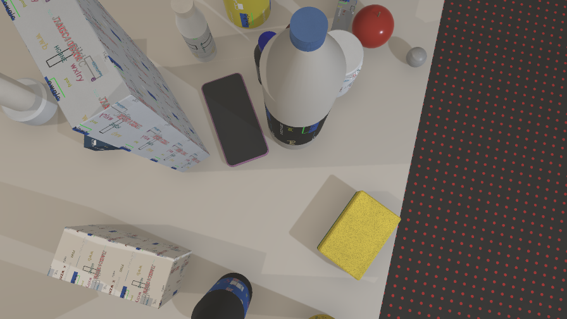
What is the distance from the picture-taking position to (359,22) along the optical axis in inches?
21.54

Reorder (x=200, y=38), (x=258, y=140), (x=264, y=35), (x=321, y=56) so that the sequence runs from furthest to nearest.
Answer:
(x=258, y=140) → (x=200, y=38) → (x=264, y=35) → (x=321, y=56)

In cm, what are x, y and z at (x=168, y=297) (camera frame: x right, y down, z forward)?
(-16.0, 19.2, 47.8)

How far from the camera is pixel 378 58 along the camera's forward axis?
593 millimetres

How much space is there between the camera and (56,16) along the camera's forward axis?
0.912ft

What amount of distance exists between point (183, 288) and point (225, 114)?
285 millimetres

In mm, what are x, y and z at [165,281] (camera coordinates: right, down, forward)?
(-155, 160, 449)

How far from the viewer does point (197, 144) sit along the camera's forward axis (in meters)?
0.481

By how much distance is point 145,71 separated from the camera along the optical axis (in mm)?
427

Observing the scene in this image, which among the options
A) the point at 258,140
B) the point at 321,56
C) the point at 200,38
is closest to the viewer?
the point at 321,56

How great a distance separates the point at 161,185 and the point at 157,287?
0.170 meters

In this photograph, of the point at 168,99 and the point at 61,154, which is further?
the point at 61,154

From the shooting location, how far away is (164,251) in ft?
1.579

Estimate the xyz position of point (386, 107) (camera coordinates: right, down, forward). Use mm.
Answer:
(175, -87, 580)

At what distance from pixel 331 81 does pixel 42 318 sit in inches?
22.12

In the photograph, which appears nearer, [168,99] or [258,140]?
[168,99]

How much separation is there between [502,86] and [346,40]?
118.2 centimetres

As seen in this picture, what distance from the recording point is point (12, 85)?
19.56 inches

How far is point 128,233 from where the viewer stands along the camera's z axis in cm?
54.1

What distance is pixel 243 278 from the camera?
20.67 inches

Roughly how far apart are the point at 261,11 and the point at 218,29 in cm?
8.9

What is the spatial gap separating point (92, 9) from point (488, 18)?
1560 mm

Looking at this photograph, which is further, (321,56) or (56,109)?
(56,109)
